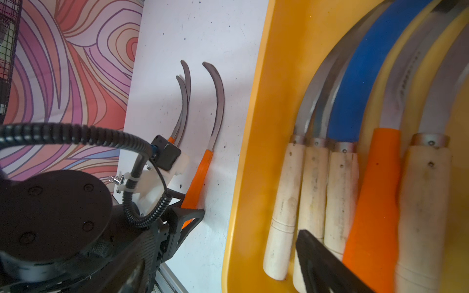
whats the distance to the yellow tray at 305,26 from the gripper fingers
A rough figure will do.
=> roughly 9 inches
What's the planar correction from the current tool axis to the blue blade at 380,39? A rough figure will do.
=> 5 inches to the right / 4 inches up
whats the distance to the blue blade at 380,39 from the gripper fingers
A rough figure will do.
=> roughly 8 inches
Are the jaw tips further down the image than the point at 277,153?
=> yes
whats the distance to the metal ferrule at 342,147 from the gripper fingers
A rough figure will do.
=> roughly 5 inches
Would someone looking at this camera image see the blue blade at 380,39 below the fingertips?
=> no
